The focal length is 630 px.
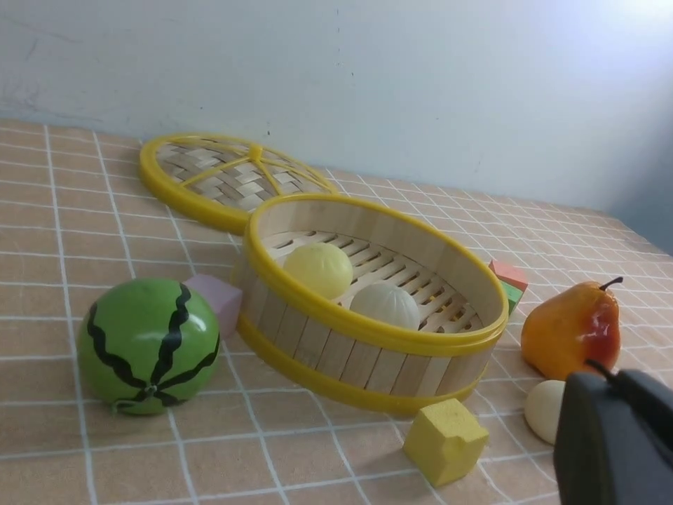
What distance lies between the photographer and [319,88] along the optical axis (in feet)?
2.70

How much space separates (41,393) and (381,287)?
0.768 feet

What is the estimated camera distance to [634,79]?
1.03m

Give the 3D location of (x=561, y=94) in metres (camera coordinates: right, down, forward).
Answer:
(0.355, -0.249, 0.991)

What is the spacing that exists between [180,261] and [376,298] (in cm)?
17.8

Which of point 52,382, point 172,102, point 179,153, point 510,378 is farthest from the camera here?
point 172,102

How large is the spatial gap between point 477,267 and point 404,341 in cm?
17.6

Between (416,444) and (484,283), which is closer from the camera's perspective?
(416,444)

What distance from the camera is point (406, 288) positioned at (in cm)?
56.6

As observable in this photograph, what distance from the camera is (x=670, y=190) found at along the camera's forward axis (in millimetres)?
1222

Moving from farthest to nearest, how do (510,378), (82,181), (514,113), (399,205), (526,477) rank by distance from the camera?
1. (514,113)
2. (399,205)
3. (82,181)
4. (510,378)
5. (526,477)

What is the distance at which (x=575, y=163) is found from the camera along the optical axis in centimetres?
108.6

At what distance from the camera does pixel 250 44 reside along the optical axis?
0.76 metres

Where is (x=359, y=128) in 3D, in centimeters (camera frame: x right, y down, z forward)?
(3.3, -17.2, 88.0)

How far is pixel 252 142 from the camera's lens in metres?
0.83

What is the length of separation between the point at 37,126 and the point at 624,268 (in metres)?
0.80

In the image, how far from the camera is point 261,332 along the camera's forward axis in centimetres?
45.0

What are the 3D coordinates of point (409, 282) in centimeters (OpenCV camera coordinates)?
(6.7, 2.7, 57.8)

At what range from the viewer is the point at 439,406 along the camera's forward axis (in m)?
0.41

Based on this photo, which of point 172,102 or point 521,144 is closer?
point 172,102

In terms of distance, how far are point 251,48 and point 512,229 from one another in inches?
17.67

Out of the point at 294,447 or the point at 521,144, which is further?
the point at 521,144

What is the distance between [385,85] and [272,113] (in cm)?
16.3
